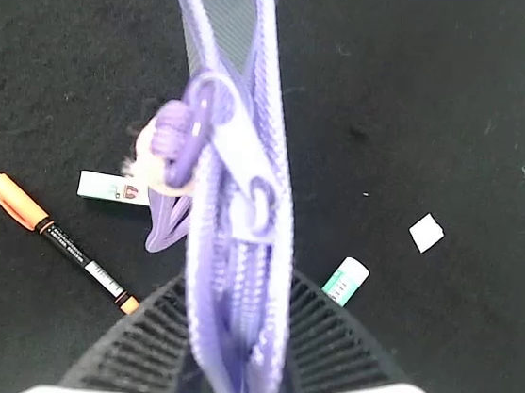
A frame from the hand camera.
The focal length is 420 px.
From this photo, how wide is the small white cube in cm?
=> about 2.4 centimeters
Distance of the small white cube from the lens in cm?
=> about 34.3 centimeters
